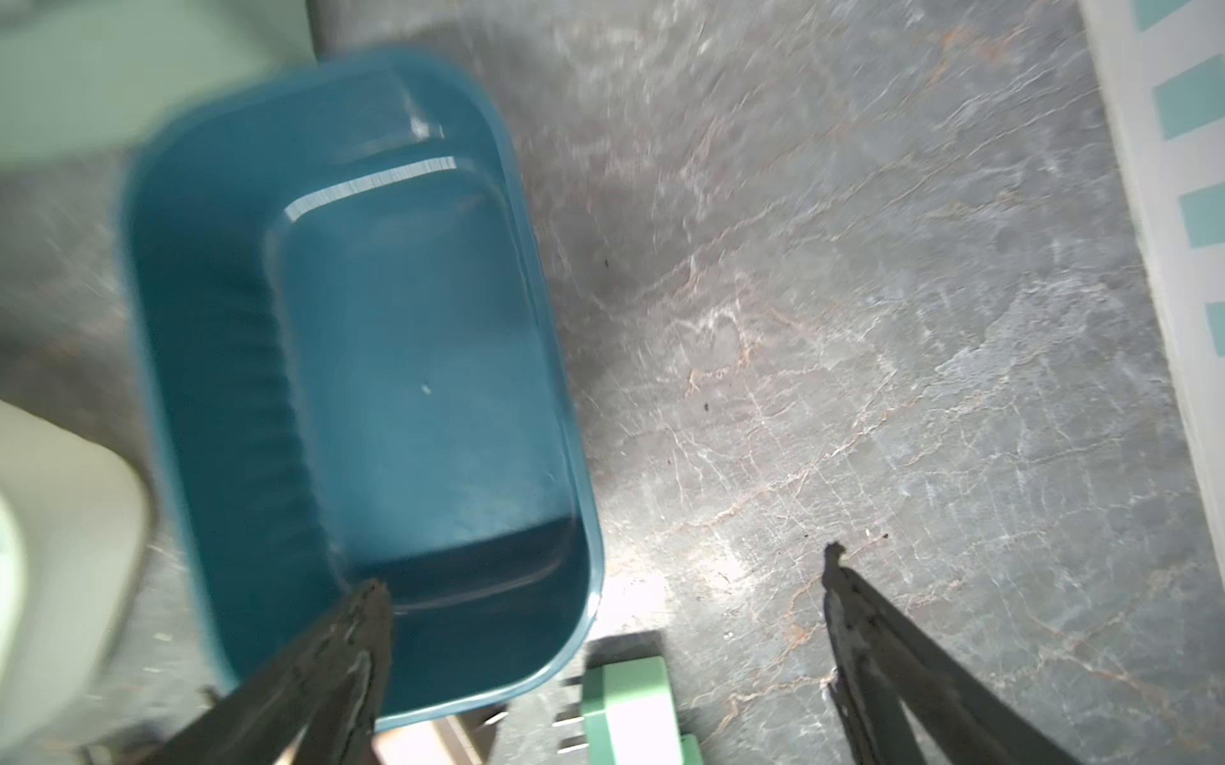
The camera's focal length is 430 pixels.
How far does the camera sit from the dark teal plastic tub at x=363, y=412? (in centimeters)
23.5
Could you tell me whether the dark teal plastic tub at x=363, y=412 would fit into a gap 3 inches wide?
no
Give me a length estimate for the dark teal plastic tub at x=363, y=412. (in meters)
0.249
